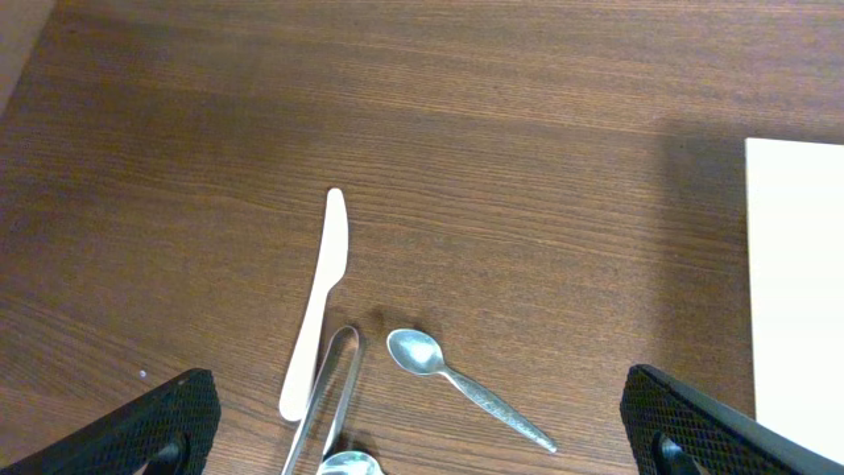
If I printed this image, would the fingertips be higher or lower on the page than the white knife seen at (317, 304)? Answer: lower
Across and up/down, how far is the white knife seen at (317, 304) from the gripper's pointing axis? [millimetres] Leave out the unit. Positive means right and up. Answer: -82, -118
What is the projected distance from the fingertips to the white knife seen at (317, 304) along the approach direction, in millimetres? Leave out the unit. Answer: 203
